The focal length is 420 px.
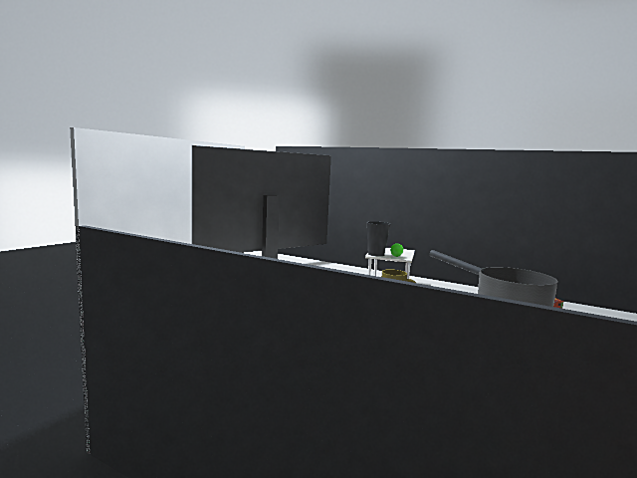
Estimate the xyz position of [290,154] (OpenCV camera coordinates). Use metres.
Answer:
(-0.108, -0.319, 1.586)

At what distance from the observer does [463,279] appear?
5.812ft

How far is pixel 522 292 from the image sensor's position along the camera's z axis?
42.86 inches

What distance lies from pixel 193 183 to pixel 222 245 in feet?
0.779

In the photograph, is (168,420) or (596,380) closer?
(596,380)

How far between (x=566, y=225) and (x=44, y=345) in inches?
100.26

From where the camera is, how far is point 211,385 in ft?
3.547

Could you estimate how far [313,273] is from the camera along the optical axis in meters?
0.887

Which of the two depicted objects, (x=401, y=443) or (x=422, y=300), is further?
(x=401, y=443)

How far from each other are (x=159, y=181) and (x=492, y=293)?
117.7cm

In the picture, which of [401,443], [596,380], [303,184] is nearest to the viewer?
[596,380]

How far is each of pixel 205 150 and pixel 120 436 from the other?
37.13 inches

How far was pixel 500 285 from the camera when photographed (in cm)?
111.6

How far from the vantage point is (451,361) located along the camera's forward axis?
76.4cm

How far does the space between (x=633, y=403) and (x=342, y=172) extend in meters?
1.509

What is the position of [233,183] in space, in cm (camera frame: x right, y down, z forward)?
(-29.6, -19.2, 145.1)

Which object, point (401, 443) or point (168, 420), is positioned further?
point (168, 420)

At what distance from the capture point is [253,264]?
0.964 m

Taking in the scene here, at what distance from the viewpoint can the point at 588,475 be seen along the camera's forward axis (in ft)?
2.219

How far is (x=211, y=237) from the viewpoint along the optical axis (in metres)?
1.429

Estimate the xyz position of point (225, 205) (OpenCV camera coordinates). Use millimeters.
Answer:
(-322, -115, 1444)

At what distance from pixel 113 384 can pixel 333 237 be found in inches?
44.70

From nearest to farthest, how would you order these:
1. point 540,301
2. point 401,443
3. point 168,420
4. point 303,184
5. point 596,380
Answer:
point 596,380, point 401,443, point 540,301, point 168,420, point 303,184
